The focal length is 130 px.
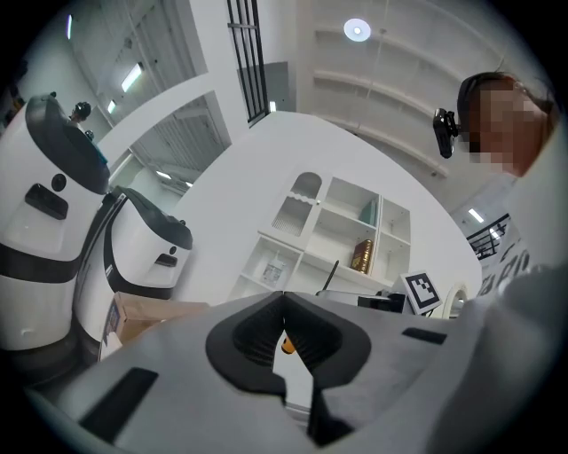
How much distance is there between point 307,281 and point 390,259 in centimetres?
69.7

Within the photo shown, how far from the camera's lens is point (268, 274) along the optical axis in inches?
28.07

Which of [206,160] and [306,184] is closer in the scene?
[306,184]

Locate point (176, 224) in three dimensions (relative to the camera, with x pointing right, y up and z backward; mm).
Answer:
(-621, 16, -661)

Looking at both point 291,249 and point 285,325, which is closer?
point 285,325

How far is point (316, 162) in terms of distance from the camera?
1.379 meters

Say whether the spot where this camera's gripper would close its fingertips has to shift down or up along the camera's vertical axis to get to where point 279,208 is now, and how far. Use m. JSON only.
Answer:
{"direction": "up", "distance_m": 0.173}

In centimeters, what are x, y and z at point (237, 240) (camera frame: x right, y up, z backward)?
(-36.3, -10.6, -103.3)

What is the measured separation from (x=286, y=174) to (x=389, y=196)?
1.108 m

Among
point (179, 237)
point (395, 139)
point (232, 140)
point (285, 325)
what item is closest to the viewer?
point (285, 325)

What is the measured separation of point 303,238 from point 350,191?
62.0 centimetres

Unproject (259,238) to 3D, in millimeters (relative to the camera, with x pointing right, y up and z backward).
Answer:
(-139, -63, -787)

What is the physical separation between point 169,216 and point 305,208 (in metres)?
0.851

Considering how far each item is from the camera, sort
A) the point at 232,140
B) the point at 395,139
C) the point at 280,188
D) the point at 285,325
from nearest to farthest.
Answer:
the point at 285,325 → the point at 280,188 → the point at 232,140 → the point at 395,139

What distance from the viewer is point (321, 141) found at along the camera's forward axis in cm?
158.1

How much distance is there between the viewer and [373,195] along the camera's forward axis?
92.5 cm

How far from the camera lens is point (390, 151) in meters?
3.626

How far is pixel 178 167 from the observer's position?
352.0cm

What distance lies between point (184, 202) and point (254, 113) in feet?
6.602

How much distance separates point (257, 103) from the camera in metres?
1.937

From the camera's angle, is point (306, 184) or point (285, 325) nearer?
point (285, 325)

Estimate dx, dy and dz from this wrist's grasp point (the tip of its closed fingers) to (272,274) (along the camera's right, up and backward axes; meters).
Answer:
(-0.069, -0.206, -0.604)

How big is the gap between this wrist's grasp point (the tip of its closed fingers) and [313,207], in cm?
77.5

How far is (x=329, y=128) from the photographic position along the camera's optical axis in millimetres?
1778

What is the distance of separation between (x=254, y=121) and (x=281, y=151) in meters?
1.272

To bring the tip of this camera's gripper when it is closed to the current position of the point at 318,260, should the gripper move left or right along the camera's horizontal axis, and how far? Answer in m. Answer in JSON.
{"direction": "right", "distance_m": 0.200}

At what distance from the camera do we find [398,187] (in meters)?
1.228
